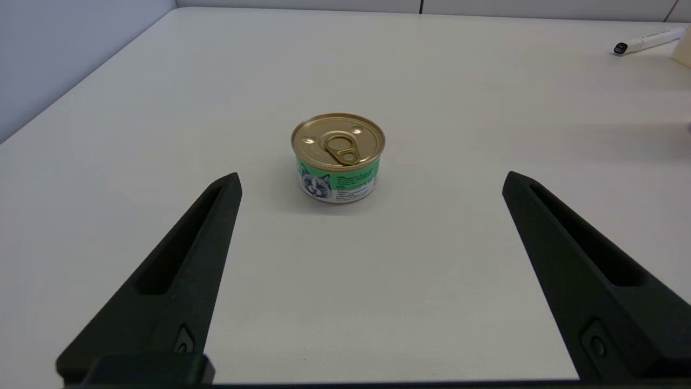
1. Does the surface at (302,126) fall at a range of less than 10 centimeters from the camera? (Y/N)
N.
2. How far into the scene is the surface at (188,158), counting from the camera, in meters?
Approx. 0.279 meters.
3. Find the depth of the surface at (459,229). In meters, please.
Approx. 0.231 meters.
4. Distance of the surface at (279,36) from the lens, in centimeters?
Approx. 48.2 centimeters.
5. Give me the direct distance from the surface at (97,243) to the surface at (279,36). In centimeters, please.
Approx. 37.3 centimeters.
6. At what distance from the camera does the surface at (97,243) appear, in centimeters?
Approx. 21.5 centimeters.
